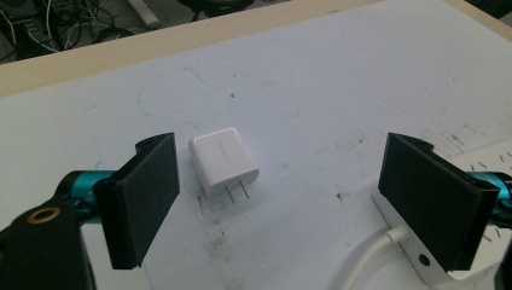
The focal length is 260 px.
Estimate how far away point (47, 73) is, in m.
0.284
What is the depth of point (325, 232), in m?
0.219
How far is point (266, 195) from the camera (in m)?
0.231
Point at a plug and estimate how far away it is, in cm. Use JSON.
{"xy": [225, 161], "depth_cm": 21.6}
